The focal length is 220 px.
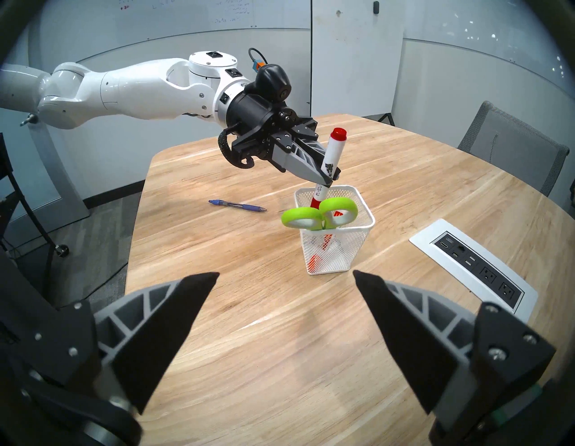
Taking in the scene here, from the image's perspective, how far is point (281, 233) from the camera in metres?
0.417

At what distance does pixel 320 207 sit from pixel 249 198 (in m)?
0.330

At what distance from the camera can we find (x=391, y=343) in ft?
0.251

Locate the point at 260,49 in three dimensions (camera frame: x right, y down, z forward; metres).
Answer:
(-0.209, -1.470, 1.757)

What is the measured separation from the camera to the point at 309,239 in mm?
277

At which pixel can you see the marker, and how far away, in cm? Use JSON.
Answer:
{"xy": [333, 155], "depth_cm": 23.9}

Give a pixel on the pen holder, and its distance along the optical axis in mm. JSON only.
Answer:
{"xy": [348, 248], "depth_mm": 296}

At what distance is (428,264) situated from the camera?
34.7cm

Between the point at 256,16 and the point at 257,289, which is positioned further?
the point at 256,16

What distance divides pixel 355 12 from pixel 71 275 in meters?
3.093

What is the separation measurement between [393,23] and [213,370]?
9.792ft

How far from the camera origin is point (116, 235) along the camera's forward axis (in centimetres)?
150.6

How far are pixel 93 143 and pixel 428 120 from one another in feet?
10.893

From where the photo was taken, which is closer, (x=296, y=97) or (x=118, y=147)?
(x=118, y=147)

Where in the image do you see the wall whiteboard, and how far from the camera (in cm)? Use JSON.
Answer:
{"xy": [229, 16], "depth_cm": 149.0}

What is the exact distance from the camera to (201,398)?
0.214m

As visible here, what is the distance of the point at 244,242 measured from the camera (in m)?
0.401

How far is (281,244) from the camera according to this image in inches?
15.60

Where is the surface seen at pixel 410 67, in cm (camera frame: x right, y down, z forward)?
(142.5, -170.1, 217.9)

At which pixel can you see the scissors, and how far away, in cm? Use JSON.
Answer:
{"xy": [319, 214], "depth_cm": 21.7}
